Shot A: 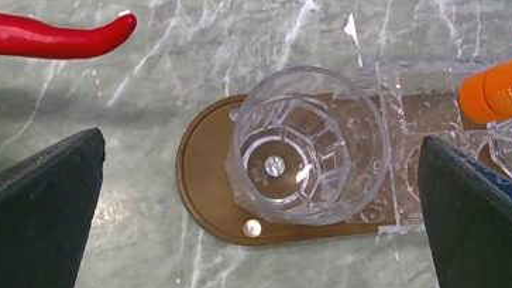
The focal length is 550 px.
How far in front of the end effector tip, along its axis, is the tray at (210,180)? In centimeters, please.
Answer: 9.6 centimeters
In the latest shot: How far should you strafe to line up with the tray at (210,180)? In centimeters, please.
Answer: 4.1 centimeters to the left
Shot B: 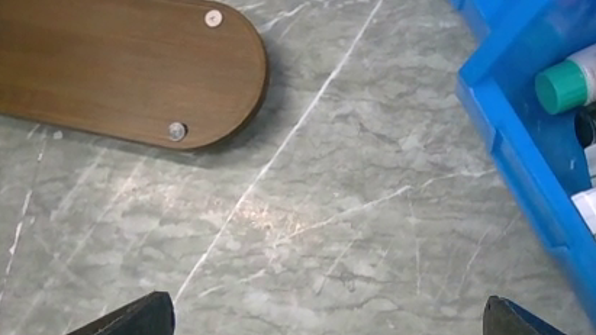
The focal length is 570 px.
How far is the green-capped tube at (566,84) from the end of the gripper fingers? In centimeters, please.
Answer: 24.5 centimeters
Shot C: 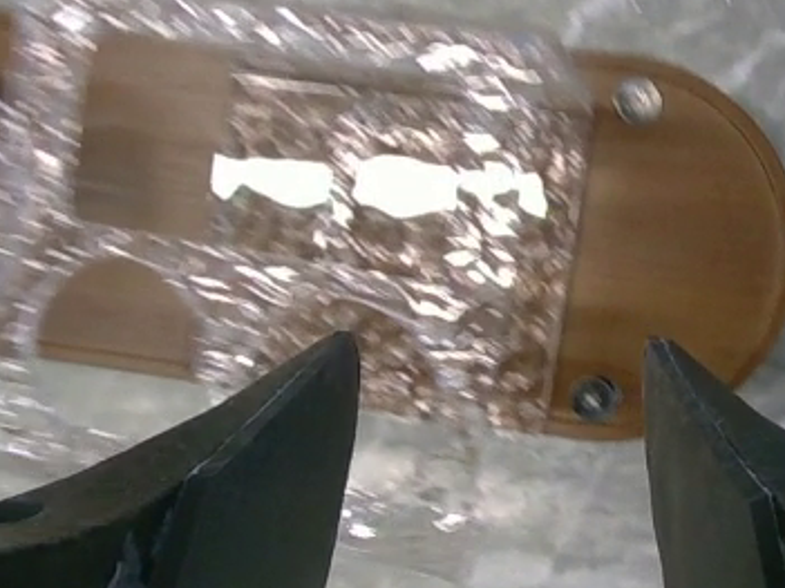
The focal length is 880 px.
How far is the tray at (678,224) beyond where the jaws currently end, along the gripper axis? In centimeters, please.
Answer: 6.8 centimeters
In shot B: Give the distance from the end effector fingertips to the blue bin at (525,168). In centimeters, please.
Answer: 19.1 centimeters
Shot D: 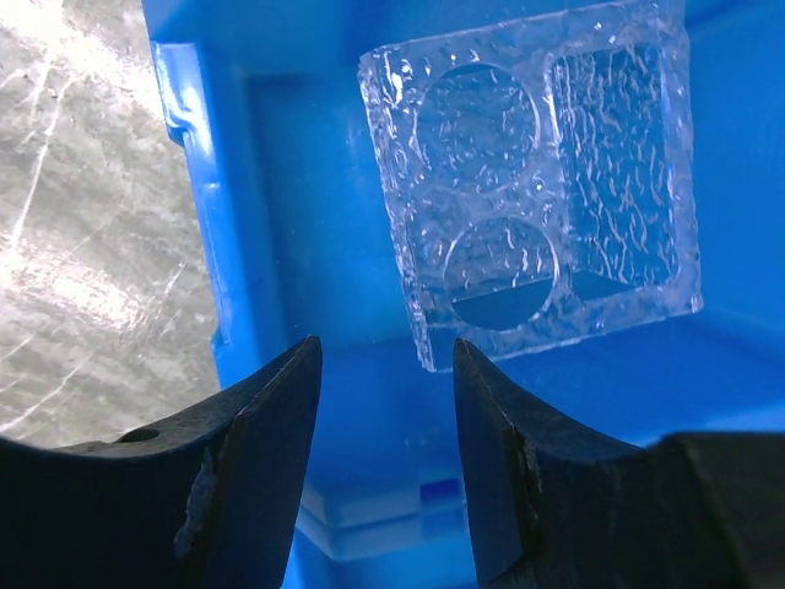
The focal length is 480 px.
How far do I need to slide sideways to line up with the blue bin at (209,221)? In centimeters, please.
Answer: 6.0 centimeters to the left
